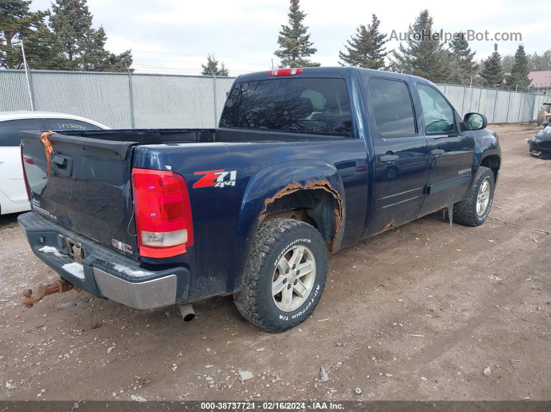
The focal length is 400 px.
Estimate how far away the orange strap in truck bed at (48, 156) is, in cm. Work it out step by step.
Opposite edges: (52, 132), (48, 176)
Real span ~ 32.7 cm
Span in the image = sqrt((52 - 48)**2 + (176 - 132)**2) = 44 px
Depth = focal length * real span / span in the image = 400 * 32.7 / 44 = 297.3 cm
